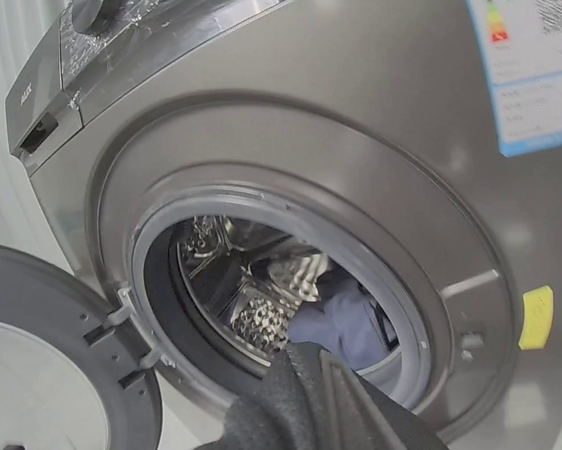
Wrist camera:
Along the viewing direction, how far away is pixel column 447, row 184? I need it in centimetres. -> 14.9 centimetres
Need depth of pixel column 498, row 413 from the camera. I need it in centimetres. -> 20.9 centimetres
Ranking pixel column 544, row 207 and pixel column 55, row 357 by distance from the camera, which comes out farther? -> Pixel column 55, row 357
